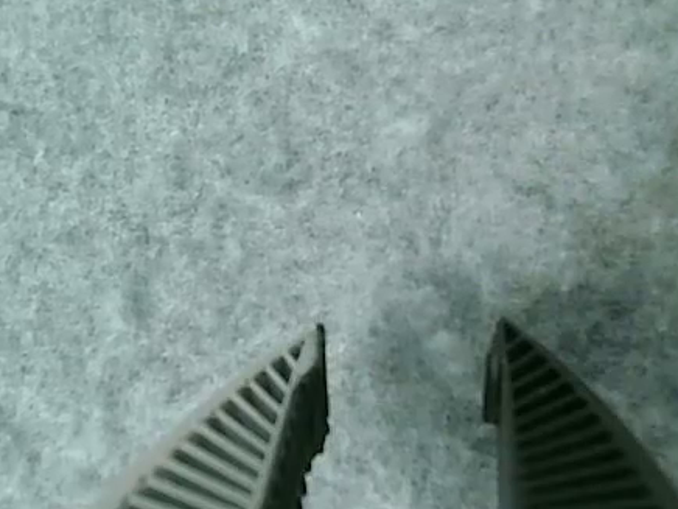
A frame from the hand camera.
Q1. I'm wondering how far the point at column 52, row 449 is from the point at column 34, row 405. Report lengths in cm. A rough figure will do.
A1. 1 centimeter

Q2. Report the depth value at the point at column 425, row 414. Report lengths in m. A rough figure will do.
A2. 0.14 meters

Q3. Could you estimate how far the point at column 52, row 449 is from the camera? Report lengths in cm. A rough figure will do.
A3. 16 centimeters

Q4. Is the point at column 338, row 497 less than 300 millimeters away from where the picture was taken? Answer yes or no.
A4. Yes

